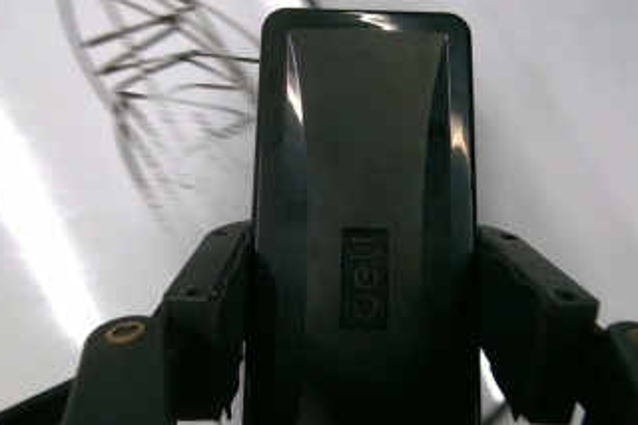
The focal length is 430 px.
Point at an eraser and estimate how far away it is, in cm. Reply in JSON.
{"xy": [361, 232], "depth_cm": 7.8}
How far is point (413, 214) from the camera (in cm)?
7.8
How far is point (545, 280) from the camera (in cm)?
6.6
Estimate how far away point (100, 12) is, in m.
0.124
